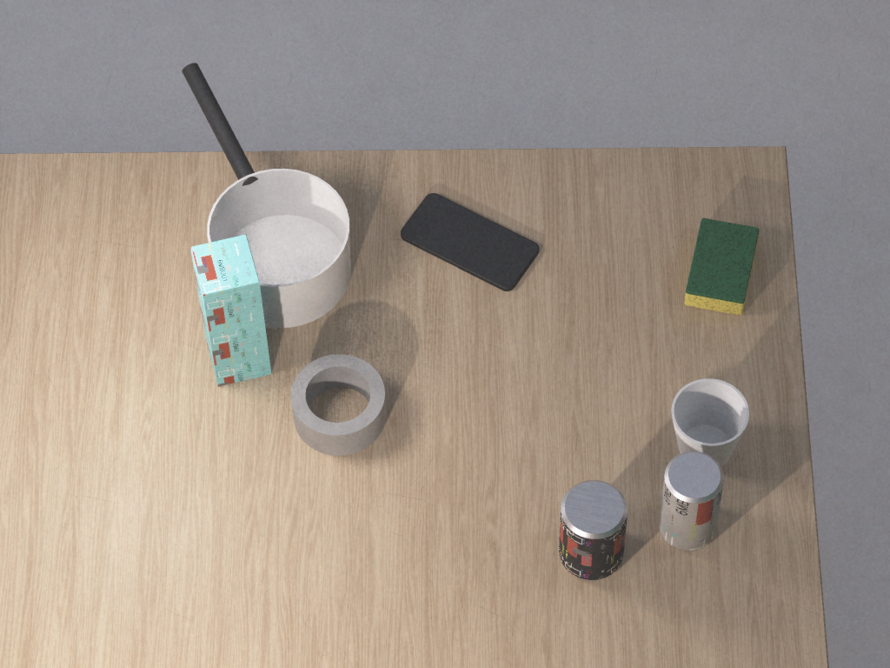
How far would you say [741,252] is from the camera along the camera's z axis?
10.854 ft

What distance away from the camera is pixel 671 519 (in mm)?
3085

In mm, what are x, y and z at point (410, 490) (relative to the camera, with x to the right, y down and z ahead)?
(-40, 181, 3180)

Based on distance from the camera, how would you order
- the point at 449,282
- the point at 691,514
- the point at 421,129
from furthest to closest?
the point at 421,129 → the point at 449,282 → the point at 691,514

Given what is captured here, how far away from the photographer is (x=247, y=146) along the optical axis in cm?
424.4

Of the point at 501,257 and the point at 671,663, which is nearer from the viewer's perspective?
the point at 671,663

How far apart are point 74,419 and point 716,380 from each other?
0.756 meters

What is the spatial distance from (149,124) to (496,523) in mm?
1343

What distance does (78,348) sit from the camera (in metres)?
3.288

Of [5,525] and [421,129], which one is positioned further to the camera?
[421,129]

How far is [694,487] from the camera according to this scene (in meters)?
3.038

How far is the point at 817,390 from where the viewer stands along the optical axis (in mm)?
3998

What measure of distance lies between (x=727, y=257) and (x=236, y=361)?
0.605 metres

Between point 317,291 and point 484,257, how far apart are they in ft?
0.725

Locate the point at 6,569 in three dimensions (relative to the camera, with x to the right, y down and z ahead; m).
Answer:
(-0.501, 0.269, 3.133)

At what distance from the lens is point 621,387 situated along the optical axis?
3.249 metres

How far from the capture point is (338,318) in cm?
330.5
